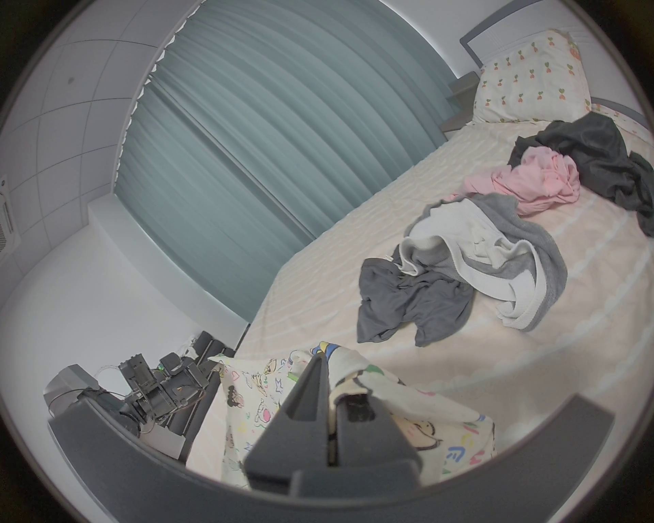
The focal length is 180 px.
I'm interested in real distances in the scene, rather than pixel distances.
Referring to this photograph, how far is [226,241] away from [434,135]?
2038 millimetres

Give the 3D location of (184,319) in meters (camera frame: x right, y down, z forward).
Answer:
(-1.735, 0.707, 1.726)

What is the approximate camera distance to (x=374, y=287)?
0.312 metres

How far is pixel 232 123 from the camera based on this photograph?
1.025m

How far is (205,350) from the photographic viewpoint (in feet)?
5.528

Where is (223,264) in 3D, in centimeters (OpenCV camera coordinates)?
(-114.2, 3.6, 178.3)

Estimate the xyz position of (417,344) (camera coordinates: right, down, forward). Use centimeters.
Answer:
(14.0, 12.7, 23.8)

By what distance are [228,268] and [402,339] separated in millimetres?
1958

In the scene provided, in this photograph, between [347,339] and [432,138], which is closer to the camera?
[347,339]

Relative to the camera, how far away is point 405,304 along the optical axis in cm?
26.4

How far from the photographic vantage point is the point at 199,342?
168.9 centimetres

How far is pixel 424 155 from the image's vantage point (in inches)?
41.07

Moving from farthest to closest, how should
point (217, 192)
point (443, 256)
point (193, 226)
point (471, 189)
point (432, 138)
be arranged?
point (193, 226) > point (217, 192) > point (432, 138) > point (471, 189) > point (443, 256)

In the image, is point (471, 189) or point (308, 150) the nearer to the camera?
point (471, 189)

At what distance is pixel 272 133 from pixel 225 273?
1522 millimetres

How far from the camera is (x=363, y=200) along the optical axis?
1.275m

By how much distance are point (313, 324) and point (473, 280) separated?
1.398 ft

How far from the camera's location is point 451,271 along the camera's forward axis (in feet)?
0.759

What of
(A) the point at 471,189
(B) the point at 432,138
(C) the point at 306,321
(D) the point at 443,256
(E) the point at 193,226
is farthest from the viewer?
(E) the point at 193,226

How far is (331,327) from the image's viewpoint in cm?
44.2

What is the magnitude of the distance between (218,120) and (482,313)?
5.861 ft

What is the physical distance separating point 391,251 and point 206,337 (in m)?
2.299

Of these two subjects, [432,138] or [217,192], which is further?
[217,192]
